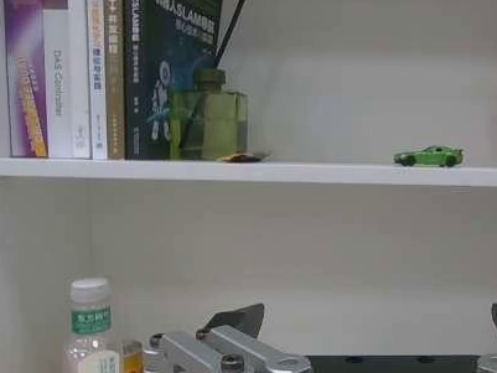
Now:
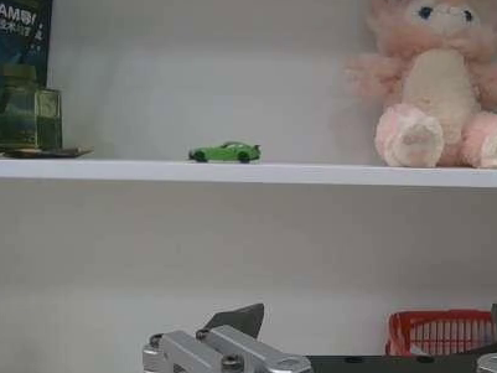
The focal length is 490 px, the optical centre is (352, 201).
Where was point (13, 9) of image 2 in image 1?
[197, 15]
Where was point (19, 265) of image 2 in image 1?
[178, 267]
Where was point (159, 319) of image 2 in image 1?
[314, 319]
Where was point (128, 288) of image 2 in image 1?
[285, 289]
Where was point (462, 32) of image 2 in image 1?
out of view
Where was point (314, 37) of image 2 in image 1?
[474, 43]
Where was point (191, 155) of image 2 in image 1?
[399, 159]
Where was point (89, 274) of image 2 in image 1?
[247, 276]
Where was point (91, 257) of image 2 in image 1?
[249, 258]
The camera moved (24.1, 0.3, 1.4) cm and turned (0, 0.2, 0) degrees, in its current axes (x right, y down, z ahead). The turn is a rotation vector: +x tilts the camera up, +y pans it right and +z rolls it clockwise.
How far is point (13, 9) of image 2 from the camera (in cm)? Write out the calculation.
Same point in image 1: (197, 15)
Lens distortion: small
Corrected for the turn = (197, 15) rotated by (0, -0.2, 0) degrees = (195, 15)
Shift in x = 195 - 13 = 182 px
Pixels from centre = 195 - 352 = -157 px
Depth = (focal length · move right - pixels from centre · move ahead) / shift = (490 · 24.1 - (-157) · 1.4) / 182 = (11809 - (-219.8)) / 182 = 12028.8 / 182 = 66.1 cm
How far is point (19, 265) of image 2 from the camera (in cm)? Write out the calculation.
Same point in image 1: (178, 267)
Lens distortion: small
Corrected for the turn = (178, 267) rotated by (0, -0.2, 0) degrees = (176, 267)
Shift in x = 176 - 19 = 157 px
Pixels from centre = 176 - 352 = -176 px
Depth = (focal length · move right - pixels from centre · move ahead) / shift = (490 · 24.1 - (-176) · 1.4) / 157 = (11809 - (-246.4)) / 157 = 12055.4 / 157 = 76.8 cm
